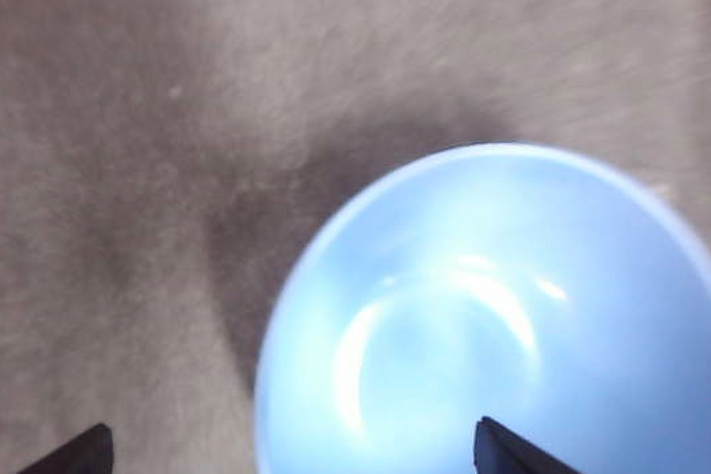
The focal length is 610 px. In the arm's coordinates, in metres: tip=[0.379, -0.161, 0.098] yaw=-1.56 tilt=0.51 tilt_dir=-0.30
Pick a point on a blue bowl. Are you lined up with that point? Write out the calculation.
Blue bowl: at (506, 282)
Going straight down, the gripper lands at: (281, 426)
Error right in the picture ≈ 0.076 m
Error up in the picture ≈ 0.041 m
Picture right, in the arm's axes = (cos(yaw), sin(yaw)) = (cos(-1.56), sin(-1.56)) = (0.011, -1.000)
Picture up, in the arm's axes = (-sin(yaw), cos(yaw)) = (1.000, 0.011)
Move = error right × picture right + error up × picture up = 0.076 × (0.011, -1.000) + 0.041 × (1.000, 0.011) = (0.042, -0.076) m
Target = tip + move = (0.379, -0.161) + (0.042, -0.076) = (0.421, -0.237) m
Distance to move = √(0.042² + (-0.076)²) = 0.087 m
Lined up (within 0.02 m)? 0.087 ≥ 0.02, so no
